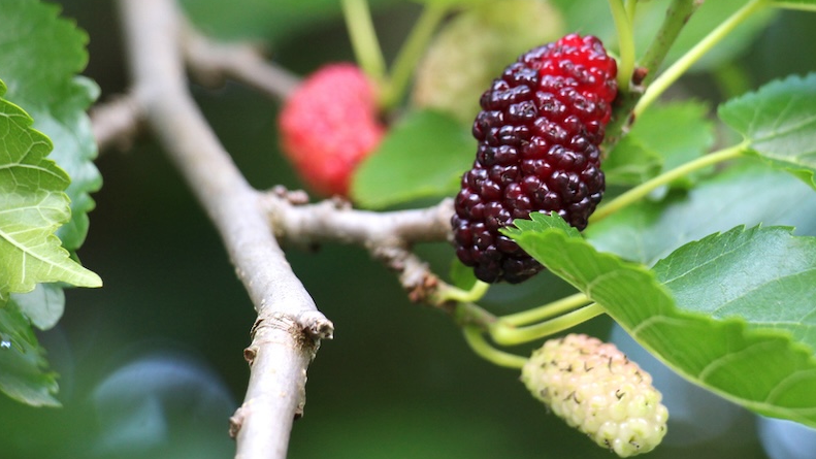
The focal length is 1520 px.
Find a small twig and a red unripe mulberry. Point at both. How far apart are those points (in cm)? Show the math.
Small twig: pixel (368, 233), depth ≈ 16.5 cm
Red unripe mulberry: pixel (535, 151), depth ≈ 14.9 cm
Gap across the image ≈ 2.0 cm
Depth gap = 16.5 - 14.9 = 1.6 cm
Straight-line distance = sqrt(gap across the image^2 + depth gap^2) = sqrt(2.0^2 + 1.6^2) = 2.6 cm
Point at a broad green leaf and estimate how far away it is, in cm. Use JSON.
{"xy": [741, 342], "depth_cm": 12.7}
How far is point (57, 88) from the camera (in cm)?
16.6
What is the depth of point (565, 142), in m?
0.150
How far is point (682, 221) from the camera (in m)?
0.171
